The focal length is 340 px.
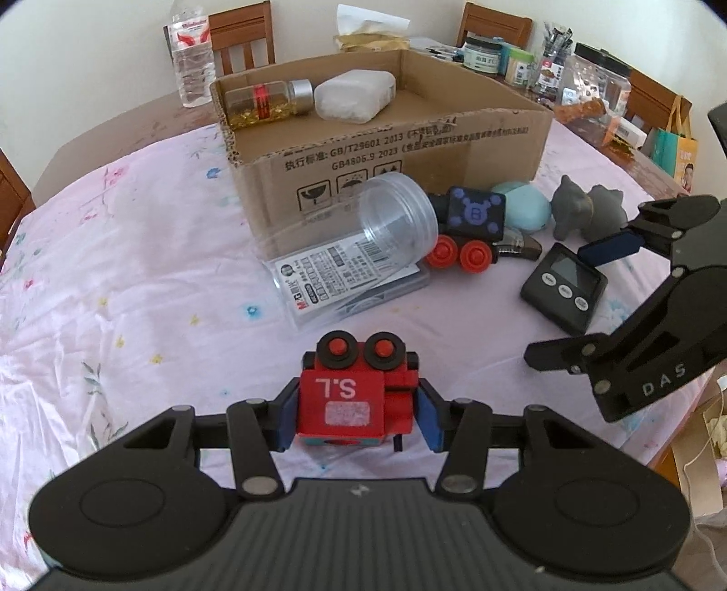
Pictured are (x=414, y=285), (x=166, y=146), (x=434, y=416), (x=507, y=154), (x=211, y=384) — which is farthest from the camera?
(x=166, y=146)

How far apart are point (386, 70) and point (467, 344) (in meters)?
0.377

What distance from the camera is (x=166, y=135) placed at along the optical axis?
0.364m

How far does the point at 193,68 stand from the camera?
0.369m

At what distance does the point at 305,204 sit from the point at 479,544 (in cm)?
18.2

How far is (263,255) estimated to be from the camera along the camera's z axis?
0.206m

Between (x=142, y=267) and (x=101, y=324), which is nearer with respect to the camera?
(x=101, y=324)

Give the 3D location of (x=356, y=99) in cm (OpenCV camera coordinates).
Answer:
(-0.3, -20.5, 29.3)

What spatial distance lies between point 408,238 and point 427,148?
0.072m

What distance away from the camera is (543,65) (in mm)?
432

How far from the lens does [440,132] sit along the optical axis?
0.188 meters

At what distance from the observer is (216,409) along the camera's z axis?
15.7cm

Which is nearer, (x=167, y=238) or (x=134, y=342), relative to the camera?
(x=134, y=342)

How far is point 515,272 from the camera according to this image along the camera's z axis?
21.3 cm

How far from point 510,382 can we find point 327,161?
0.509 ft

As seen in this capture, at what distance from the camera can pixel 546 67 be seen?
433 mm

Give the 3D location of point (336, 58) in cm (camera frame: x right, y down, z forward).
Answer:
(-2.8, -29.7, 32.8)
